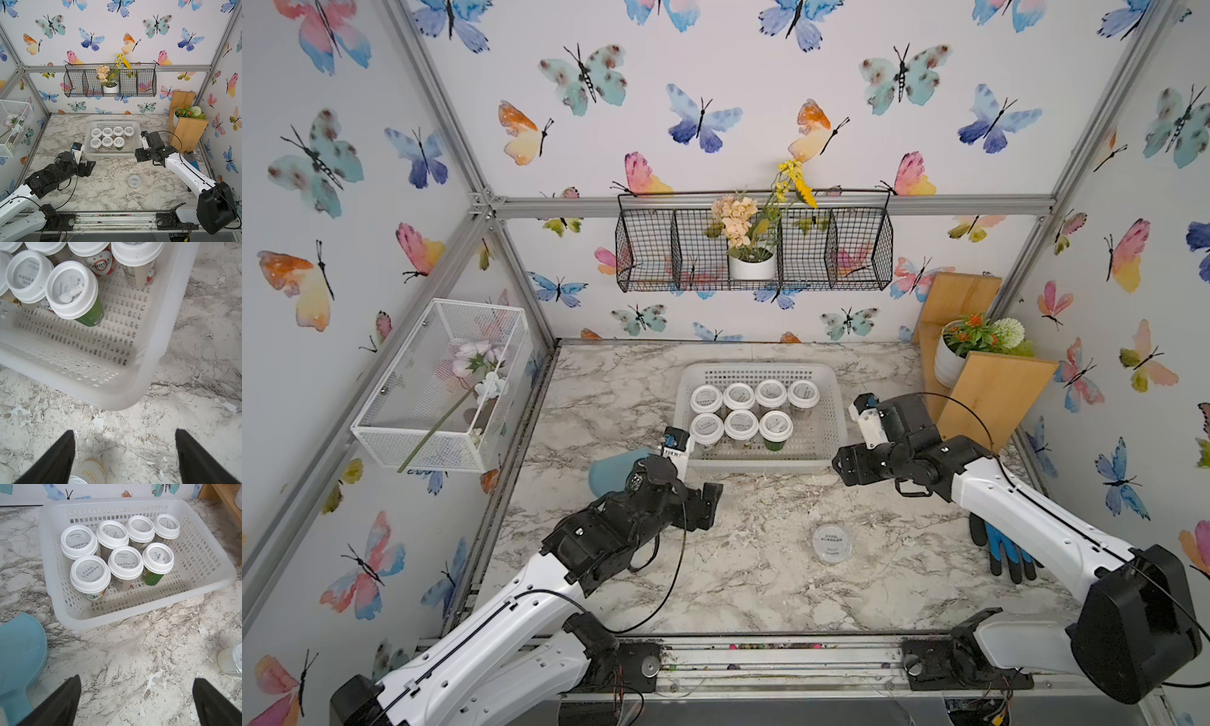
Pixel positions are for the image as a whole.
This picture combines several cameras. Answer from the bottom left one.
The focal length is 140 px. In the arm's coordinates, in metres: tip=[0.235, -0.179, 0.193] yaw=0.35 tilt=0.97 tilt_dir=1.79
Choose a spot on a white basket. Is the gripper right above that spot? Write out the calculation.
White basket: at (211, 553)
Spot straight below the gripper: (118, 684)
Gap right in the image ≈ 0.182 m
Gap up in the image ≈ 0.238 m
Image right, in the arm's axes = (cos(yaw), sin(yaw)) = (cos(0.35), sin(0.35)) = (0.939, 0.343)
Image up, in the arm's axes = (-sin(yaw), cos(yaw)) = (-0.343, 0.939)
Move = gap right * image right + gap up * image up = 0.182 * (0.939, 0.343) + 0.238 * (-0.343, 0.939) = (0.089, 0.286) m
New position = tip + move = (0.235, -0.179) + (0.089, 0.286) = (0.324, 0.107) m
Length of the move = sqrt(0.089^2 + 0.286^2) = 0.300 m
Lined up (within 0.02 m)? 0.300 >= 0.02, so no
